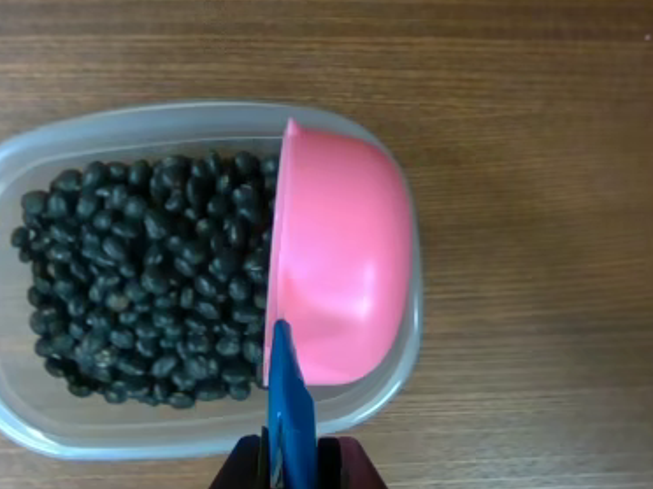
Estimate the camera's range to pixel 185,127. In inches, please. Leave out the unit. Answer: 7.5
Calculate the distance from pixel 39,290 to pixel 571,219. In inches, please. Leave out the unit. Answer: 9.6
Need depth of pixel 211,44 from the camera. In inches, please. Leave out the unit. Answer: 10.3
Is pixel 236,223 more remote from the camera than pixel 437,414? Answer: No.
